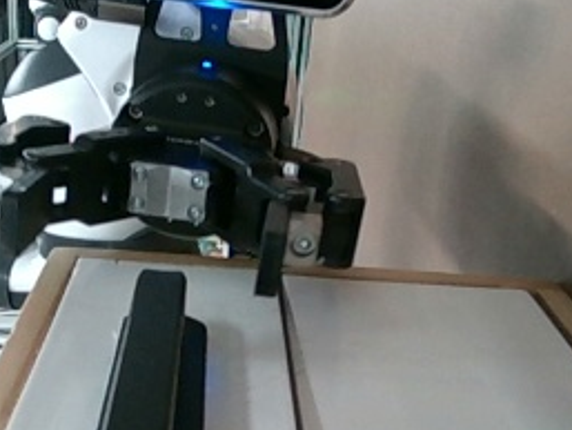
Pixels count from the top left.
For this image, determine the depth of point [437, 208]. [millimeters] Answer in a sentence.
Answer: The depth of point [437, 208] is 561 millimeters.
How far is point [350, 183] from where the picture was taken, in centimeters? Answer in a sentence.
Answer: The depth of point [350, 183] is 35.2 centimeters.
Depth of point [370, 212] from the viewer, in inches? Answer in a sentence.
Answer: Point [370, 212] has a depth from the camera of 30.2 inches.
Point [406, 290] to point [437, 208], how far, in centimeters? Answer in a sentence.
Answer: A straight line from point [406, 290] to point [437, 208] would be 24.4 centimeters long.
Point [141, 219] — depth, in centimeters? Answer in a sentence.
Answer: The estimated depth of point [141, 219] from the camera is 34.1 centimeters.
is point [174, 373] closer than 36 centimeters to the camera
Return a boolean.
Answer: true
